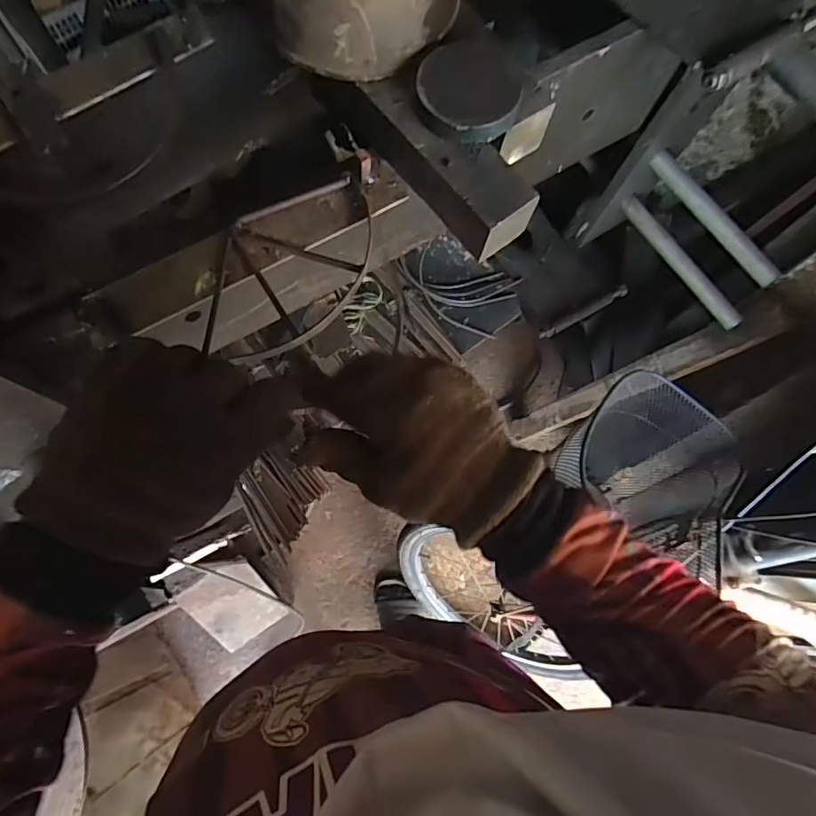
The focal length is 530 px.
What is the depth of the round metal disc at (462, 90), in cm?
40.8
